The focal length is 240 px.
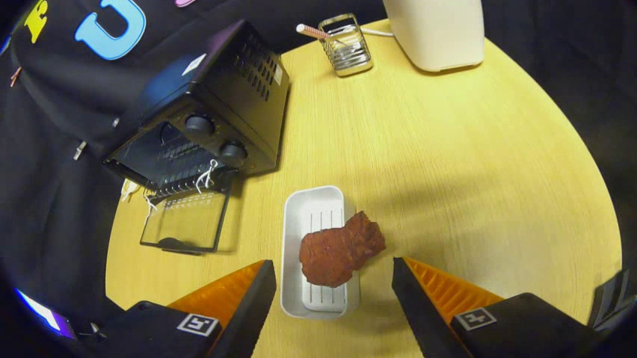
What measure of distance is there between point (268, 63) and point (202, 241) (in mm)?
370

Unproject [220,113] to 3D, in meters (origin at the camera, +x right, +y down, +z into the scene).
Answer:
(-0.117, -0.087, 0.262)

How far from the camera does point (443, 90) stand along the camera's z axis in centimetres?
32.0

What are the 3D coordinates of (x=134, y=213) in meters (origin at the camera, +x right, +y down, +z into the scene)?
(-0.509, 0.118, 0.531)

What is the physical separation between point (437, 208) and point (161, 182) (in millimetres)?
521

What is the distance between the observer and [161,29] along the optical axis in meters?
0.498

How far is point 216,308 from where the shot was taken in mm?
89

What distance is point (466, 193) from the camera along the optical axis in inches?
9.58

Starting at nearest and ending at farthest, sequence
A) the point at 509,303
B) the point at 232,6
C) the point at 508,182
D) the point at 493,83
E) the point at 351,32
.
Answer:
the point at 509,303 < the point at 508,182 < the point at 493,83 < the point at 351,32 < the point at 232,6

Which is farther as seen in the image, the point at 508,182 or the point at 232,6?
the point at 232,6

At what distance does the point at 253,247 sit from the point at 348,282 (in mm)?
160

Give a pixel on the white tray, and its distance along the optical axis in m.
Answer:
[311,215], 0.300 m

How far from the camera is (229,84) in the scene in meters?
0.276

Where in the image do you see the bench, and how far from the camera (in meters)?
(442, 170), 0.268 meters

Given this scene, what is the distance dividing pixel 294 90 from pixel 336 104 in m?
0.123

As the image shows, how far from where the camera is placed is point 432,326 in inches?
2.99

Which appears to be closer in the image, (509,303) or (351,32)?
(509,303)

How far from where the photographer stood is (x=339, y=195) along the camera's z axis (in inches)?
10.81

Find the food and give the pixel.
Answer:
[339, 250]

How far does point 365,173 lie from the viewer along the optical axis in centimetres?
31.1
